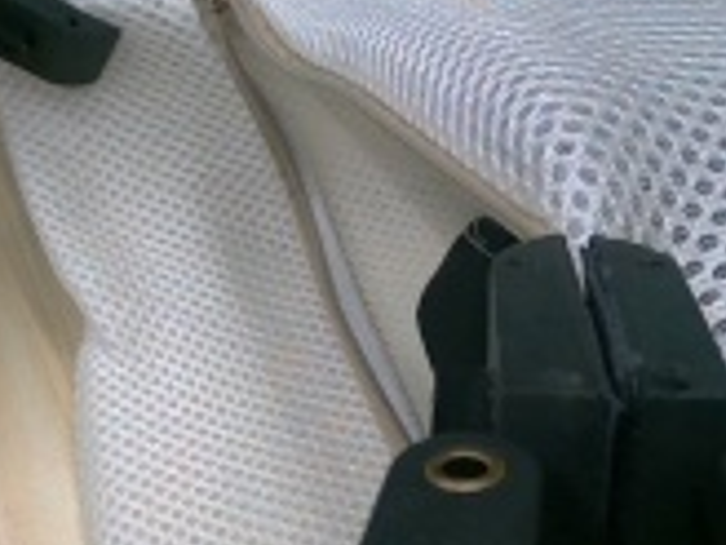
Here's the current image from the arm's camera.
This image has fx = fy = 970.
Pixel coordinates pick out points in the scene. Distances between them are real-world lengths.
| straight-line distance point (19, 245) to point (179, 223) | 9 cm. |
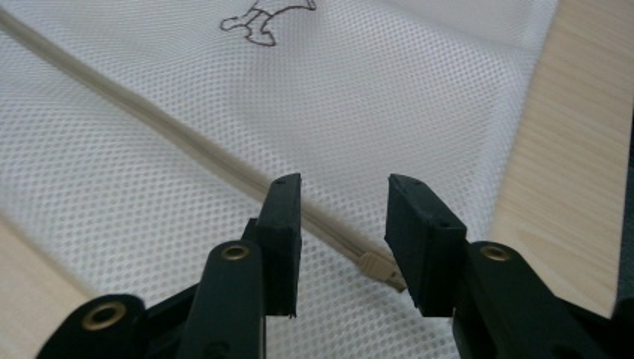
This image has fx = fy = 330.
| straight-line distance point (503, 183) to point (129, 141) | 22 cm. |
